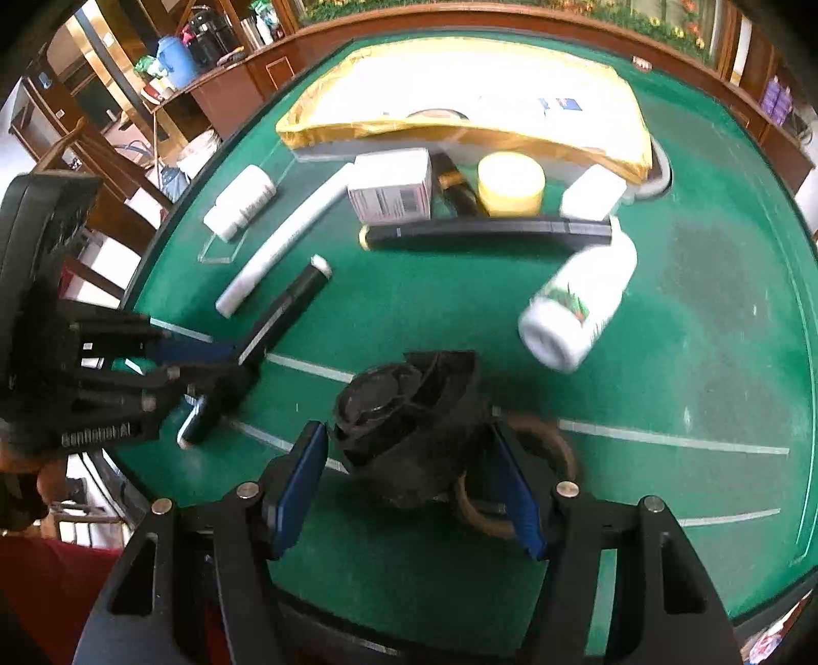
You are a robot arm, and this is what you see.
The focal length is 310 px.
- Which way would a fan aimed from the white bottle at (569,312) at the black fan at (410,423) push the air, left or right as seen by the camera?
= left
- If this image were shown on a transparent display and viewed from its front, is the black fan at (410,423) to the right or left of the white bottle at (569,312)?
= left
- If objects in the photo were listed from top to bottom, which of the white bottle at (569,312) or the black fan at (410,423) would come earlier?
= the white bottle
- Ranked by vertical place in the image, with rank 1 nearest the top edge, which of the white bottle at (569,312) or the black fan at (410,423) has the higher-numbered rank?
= the black fan
